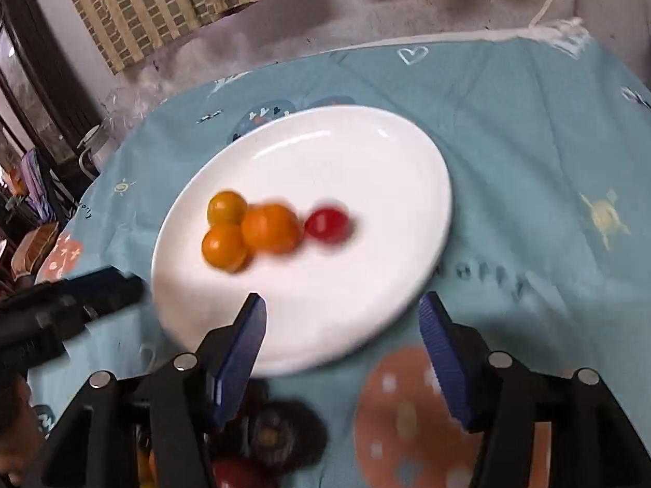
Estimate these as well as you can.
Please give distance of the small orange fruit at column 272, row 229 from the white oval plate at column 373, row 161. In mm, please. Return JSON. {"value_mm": 107}
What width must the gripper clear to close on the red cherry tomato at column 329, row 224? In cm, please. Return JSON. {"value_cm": 2.9}
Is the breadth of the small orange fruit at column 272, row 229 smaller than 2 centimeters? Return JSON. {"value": false}
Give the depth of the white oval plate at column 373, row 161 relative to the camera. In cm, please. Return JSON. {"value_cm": 26.8}
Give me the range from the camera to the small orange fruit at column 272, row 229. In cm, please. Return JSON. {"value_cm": 21.6}
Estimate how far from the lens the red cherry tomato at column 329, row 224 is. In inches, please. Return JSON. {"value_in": 8.5}
